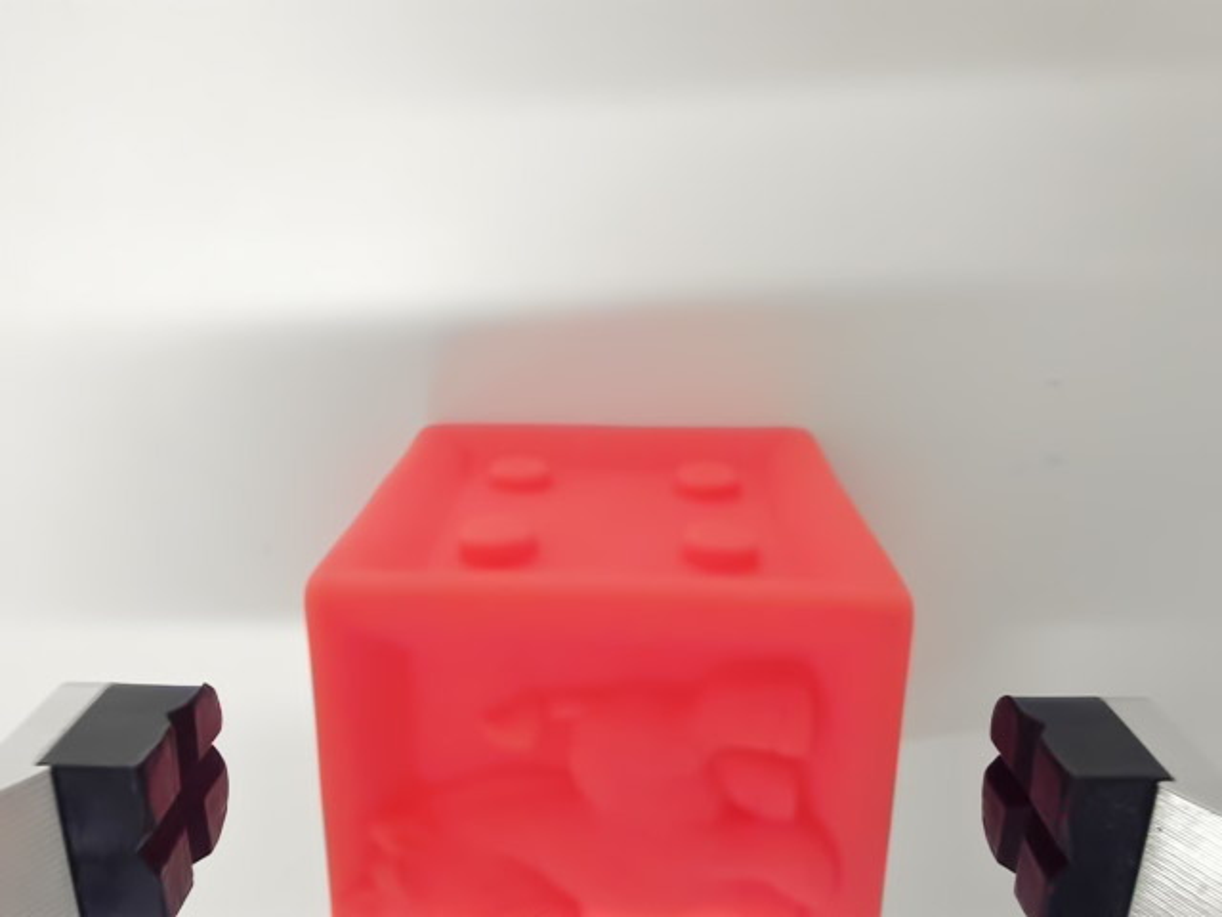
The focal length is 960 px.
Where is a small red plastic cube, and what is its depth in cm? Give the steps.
Location: (608, 650)
Endpoints: (316, 671), (904, 671)
Apparent size = 904 - 316 = 588 px
Physical size ≈ 5.3 cm
Distance from the camera = focal length * physical size / apparent size = 960 * 5.3 / 588 = 8.7 cm
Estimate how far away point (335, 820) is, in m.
0.092
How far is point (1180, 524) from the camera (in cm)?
13.7
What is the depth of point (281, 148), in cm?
12.4
